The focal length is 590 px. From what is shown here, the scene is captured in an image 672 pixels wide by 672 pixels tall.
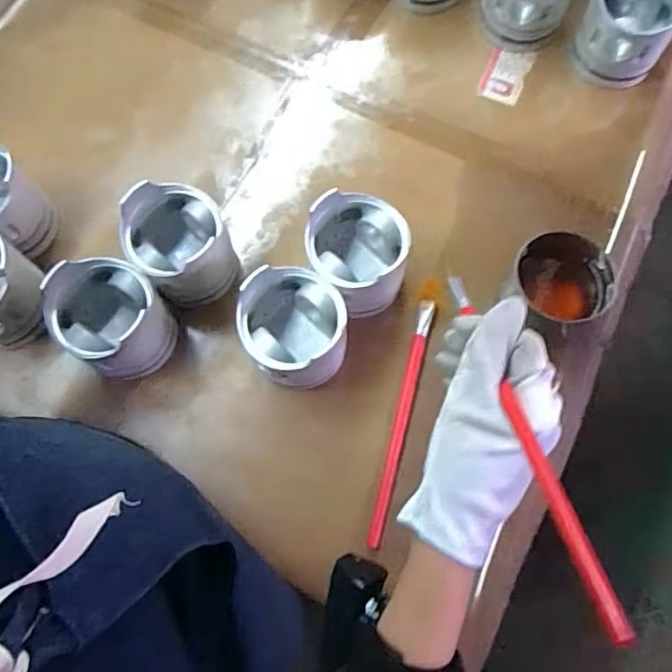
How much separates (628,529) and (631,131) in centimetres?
130.5

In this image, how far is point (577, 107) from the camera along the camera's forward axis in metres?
0.765

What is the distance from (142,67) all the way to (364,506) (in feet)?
2.119

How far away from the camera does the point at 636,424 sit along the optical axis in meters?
1.694

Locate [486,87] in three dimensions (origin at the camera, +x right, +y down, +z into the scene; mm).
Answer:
(197, -326, 766)

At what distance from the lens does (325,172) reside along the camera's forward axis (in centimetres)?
74.0

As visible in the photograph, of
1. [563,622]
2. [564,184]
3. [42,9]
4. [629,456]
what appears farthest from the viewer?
[629,456]

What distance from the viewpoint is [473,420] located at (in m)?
0.336

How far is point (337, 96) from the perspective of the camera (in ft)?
2.539

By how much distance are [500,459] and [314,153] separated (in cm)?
52.5

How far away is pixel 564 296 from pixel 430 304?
138mm

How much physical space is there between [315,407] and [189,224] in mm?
247

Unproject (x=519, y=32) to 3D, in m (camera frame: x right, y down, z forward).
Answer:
(0.244, -0.403, 0.775)

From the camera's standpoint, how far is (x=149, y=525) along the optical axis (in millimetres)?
308

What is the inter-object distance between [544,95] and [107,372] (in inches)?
25.35

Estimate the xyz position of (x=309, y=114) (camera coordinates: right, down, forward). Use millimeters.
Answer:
(-35, -290, 763)

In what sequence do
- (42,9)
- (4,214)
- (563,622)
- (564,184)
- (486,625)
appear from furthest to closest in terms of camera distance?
(563,622) → (42,9) → (564,184) → (4,214) → (486,625)

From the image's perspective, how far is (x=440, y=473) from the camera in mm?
339

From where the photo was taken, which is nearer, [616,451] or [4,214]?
[4,214]

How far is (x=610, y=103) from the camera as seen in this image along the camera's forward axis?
0.763 meters

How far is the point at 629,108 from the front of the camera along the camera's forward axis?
755mm

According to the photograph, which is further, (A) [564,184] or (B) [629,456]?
(B) [629,456]
